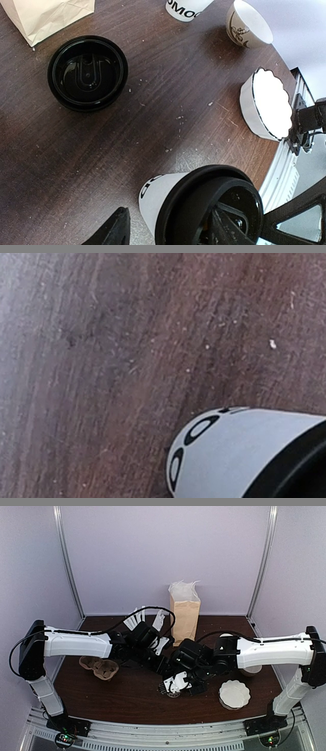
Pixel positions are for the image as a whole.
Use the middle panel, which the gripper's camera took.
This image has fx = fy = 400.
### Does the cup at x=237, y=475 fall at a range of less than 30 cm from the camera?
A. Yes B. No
A.

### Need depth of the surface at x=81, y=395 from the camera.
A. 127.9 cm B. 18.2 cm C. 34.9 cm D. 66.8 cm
B.

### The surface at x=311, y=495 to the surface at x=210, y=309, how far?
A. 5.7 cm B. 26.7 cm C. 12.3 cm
C.

